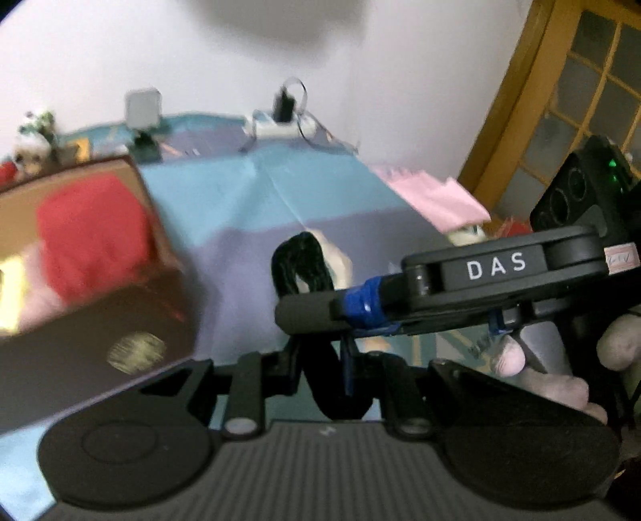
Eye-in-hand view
[INFO] straight-line distance the surface at column 81, row 263 to the surface at column 452, row 394 (centimetres): 20.8
[INFO] the surface at column 463, row 297 depth (centimetres): 7.3
[INFO] far object the surface at column 466, row 145 vs the surface at column 325, row 308: surface at column 466, row 145
